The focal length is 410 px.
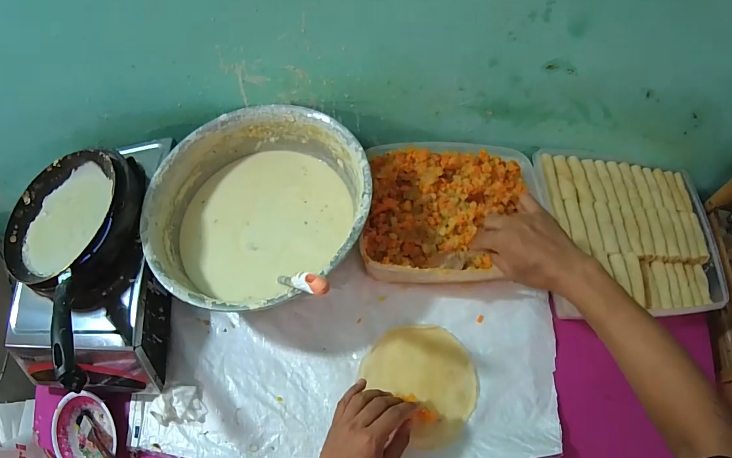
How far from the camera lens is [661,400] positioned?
26.4 centimetres

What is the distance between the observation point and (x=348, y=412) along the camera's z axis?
0.406m

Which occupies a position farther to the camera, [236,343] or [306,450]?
[236,343]

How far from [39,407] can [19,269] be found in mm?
269

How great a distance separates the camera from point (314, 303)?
56.5 centimetres

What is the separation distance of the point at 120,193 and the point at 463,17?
0.482m

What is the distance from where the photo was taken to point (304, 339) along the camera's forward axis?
0.537 meters

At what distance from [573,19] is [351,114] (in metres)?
0.350

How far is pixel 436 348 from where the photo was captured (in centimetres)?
52.7

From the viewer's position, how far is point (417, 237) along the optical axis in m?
0.580

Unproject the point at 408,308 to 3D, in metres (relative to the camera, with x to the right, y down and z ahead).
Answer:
(0.059, 0.110, 0.554)

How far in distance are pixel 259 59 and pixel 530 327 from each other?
0.532m

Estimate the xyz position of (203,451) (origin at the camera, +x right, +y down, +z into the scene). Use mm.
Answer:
(-225, 292, 454)

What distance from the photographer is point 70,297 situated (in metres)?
0.361

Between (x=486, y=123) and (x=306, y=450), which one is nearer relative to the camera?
(x=306, y=450)

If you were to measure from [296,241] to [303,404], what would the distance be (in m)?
0.224

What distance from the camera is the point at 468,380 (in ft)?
1.642

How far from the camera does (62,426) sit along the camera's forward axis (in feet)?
1.456

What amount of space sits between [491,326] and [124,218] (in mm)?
527

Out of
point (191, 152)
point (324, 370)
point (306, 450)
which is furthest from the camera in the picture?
point (191, 152)

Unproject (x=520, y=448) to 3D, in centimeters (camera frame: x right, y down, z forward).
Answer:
(20.3, 27.7, 43.9)

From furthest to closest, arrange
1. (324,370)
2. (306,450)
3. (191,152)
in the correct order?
(191,152), (324,370), (306,450)

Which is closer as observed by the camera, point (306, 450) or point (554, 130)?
point (306, 450)
